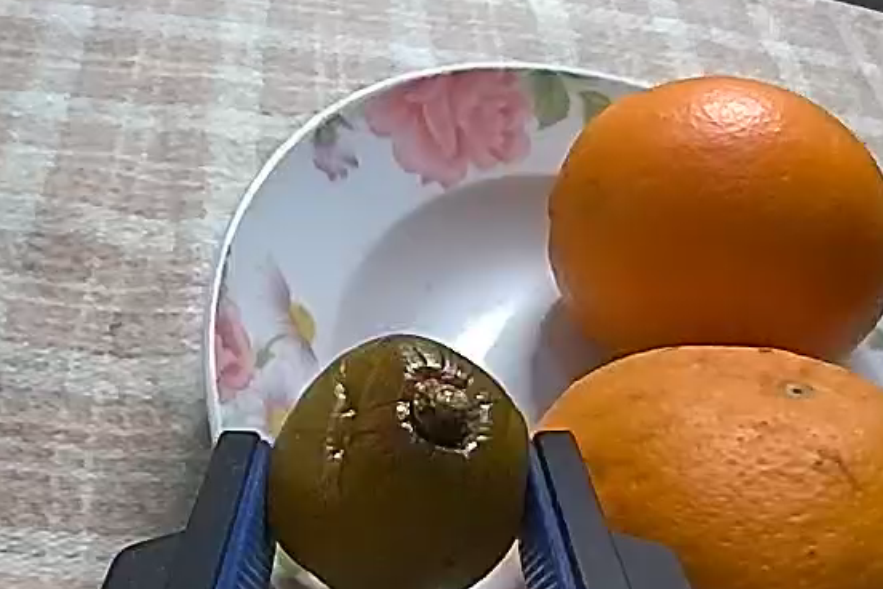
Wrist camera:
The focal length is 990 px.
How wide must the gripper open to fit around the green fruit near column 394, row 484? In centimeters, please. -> 3.0
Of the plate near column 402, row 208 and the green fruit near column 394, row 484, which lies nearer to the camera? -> green fruit
